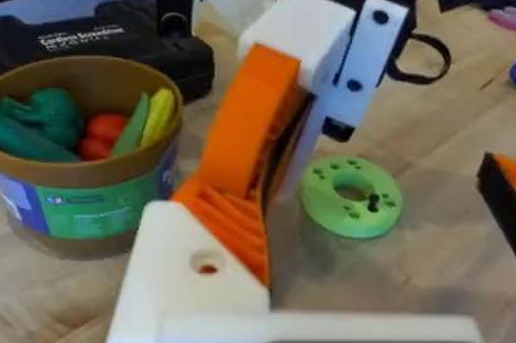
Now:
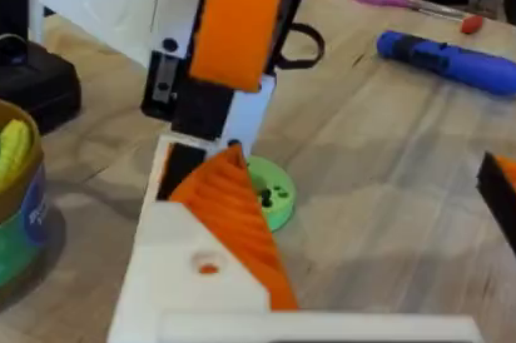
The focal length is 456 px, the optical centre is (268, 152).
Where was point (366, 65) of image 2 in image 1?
[495, 91]
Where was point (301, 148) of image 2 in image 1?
[413, 162]
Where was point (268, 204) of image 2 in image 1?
[374, 209]
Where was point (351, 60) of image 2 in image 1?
[479, 83]
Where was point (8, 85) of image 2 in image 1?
[156, 59]
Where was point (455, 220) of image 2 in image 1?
out of view
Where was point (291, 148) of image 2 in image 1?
[403, 160]
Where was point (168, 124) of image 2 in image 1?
hidden
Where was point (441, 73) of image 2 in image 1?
out of view
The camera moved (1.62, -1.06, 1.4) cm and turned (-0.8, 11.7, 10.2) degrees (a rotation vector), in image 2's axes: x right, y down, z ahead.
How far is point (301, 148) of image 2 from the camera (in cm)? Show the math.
Match in image 1: (413, 162)
Lens distortion: small
Without the rotation = (413, 162) rotated by (0.8, -11.7, -10.2) degrees = (315, 139)
Parallax in x = 315 − 301 = 14 px
Pixels from centre = 315 − 268 = 47 px
Depth = (focal length × move right − pixels from centre × move ahead) ÷ parallax = (456 × 1.62 − 47 × 1.4) ÷ 14 = (738.72 − 65.8) ÷ 14 = 672.92 ÷ 14 = 48.1 cm
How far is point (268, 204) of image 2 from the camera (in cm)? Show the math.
Match in image 1: (374, 209)
Lens distortion: small
Without the rotation = (374, 209) rotated by (0.8, -11.7, -10.2) degrees = (287, 190)
Parallax in x = 287 − 268 = 19 px
Pixels from centre = 287 − 268 = 19 px
Depth = (focal length × move right − pixels from centre × move ahead) ÷ parallax = (456 × 1.62 − 19 × 1.4) ÷ 19 = (738.72 − 26.6) ÷ 19 = 712.12 ÷ 19 = 37.5 cm
